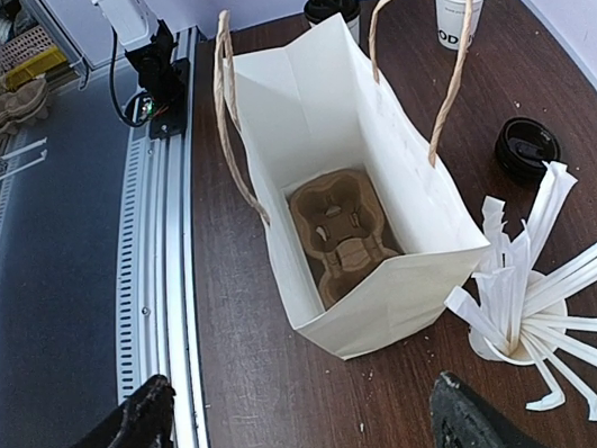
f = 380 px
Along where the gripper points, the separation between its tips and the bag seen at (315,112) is 284 millimeters.
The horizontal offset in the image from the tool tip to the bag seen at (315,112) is 14 millimeters to the right.
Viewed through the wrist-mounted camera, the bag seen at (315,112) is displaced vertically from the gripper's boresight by 18 millimeters up.
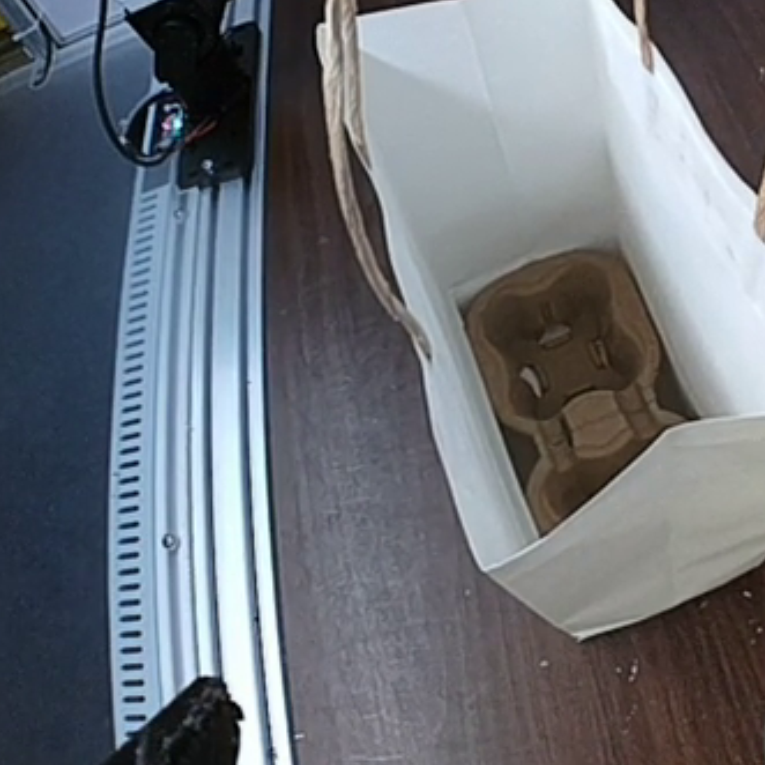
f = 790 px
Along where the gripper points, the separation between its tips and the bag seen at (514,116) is 279 millimeters.
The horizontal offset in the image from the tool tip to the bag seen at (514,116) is 7 millimeters to the right.
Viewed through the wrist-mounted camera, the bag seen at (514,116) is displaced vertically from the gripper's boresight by 28 millimeters up.
